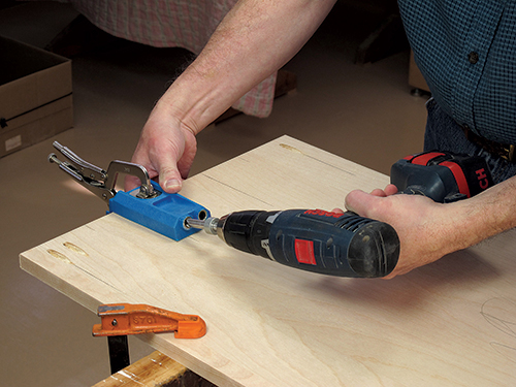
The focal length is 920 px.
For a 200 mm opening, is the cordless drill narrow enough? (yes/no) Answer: yes
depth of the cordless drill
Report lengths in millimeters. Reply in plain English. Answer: Measured from the camera, the cordless drill is 1001 mm away.
